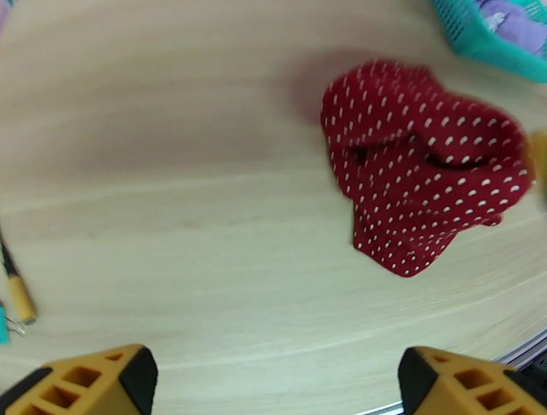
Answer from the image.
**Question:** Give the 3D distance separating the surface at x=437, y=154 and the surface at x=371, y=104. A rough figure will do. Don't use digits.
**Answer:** six centimetres

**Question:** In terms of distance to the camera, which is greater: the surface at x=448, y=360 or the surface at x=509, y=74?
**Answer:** the surface at x=509, y=74

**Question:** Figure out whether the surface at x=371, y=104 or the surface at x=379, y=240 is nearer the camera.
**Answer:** the surface at x=371, y=104

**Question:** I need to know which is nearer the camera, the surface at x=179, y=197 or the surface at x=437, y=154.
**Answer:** the surface at x=437, y=154

